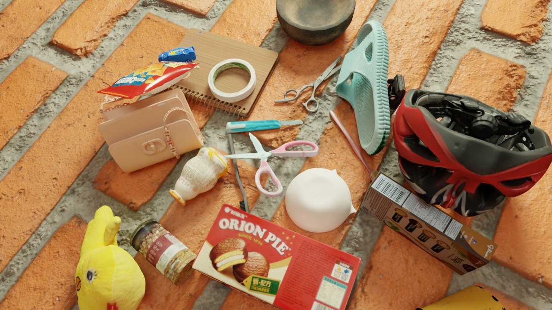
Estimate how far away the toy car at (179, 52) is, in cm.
80.8
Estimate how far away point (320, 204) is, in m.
0.64
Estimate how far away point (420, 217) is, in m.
0.59
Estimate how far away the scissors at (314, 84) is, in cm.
78.9
